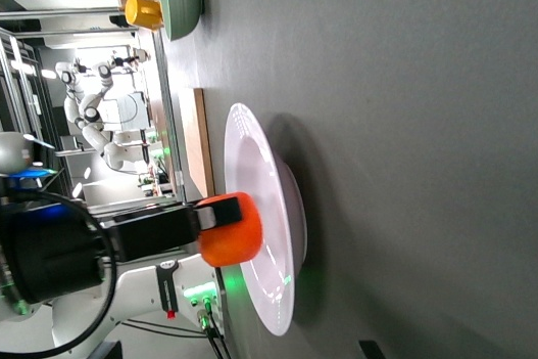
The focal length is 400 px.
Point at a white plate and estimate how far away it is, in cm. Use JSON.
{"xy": [252, 174], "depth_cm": 42.2}
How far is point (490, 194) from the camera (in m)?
0.147
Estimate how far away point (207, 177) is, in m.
0.810
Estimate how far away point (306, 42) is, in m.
0.277
